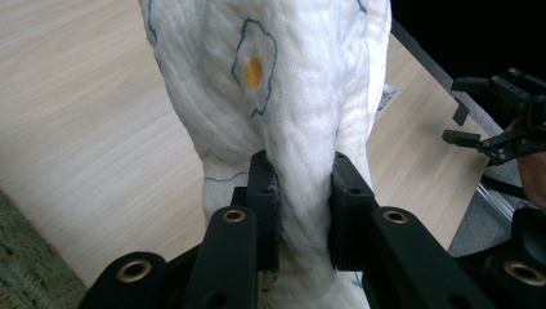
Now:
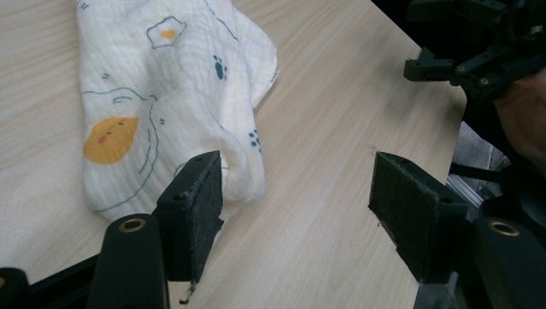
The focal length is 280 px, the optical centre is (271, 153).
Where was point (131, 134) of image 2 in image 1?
hidden
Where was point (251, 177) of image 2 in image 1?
hidden
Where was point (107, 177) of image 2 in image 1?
hidden
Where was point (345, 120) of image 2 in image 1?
[389, 171]
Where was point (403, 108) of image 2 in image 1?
[435, 160]
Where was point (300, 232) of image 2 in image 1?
hidden
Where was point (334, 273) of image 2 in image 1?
hidden
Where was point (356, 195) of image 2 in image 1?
hidden
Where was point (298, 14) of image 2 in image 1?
hidden
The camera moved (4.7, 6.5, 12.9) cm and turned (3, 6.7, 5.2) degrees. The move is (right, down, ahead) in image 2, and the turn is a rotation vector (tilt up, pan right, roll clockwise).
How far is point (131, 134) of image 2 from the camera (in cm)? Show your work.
In image 1: hidden, so can't triangulate
Estimated depth ≈ 15.0 cm
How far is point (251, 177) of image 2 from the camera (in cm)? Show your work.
In image 1: hidden, so can't triangulate
Estimated depth ≈ 16.4 cm
